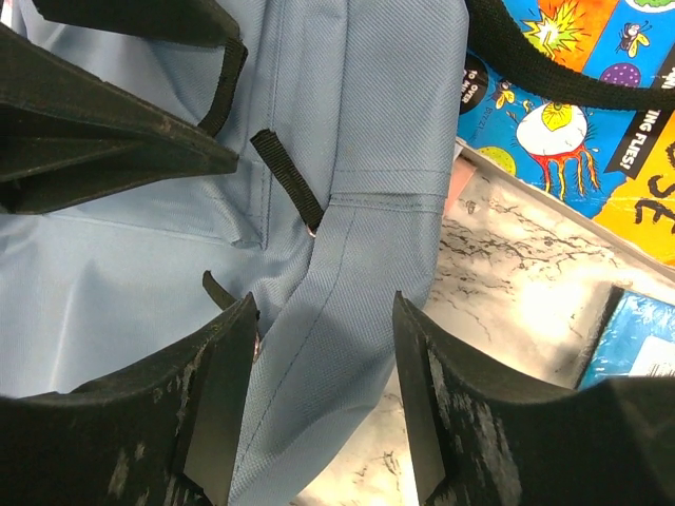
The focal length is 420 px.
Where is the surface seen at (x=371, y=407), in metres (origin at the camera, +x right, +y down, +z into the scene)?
(0.012, 0.060, 0.164)

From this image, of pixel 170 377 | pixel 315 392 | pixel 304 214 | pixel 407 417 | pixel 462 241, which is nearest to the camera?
pixel 170 377

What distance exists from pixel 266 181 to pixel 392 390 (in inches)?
5.40

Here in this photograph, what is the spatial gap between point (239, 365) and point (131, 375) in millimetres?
45

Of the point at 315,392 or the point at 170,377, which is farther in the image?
the point at 315,392

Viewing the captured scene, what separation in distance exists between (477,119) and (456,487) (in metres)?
0.164

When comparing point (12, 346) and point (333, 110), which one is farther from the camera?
point (12, 346)

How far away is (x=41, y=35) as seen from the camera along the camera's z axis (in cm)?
23.5

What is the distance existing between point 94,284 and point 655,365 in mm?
307

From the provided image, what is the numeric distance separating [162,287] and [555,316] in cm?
21.2

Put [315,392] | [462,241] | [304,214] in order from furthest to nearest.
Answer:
1. [462,241]
2. [304,214]
3. [315,392]

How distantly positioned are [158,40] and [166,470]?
18.5 cm

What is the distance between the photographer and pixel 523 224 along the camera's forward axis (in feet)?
0.684

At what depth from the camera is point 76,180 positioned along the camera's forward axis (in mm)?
147

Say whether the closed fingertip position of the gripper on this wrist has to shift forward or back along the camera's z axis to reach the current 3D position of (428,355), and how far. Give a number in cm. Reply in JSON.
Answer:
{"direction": "back", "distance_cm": 5.4}

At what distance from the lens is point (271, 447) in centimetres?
15.2

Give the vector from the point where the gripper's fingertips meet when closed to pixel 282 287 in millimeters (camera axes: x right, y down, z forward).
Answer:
(-19, -6, 29)

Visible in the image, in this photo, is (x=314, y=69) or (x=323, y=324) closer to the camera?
(x=323, y=324)

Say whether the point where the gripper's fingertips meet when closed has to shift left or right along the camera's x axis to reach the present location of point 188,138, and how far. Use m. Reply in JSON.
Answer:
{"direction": "left", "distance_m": 0.045}

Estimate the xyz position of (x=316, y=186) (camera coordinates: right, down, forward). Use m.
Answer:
(-0.010, -0.030, 0.182)

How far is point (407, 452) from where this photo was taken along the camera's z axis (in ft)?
0.767

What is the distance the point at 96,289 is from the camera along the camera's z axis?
268 mm

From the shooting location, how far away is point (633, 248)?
164 millimetres

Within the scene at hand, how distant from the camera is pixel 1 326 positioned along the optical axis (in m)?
0.290

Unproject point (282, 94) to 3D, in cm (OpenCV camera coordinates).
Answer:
(-2.7, -7.4, 18.9)

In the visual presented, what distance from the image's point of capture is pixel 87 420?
51 millimetres

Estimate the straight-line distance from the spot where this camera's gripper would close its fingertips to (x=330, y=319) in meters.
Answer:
0.012
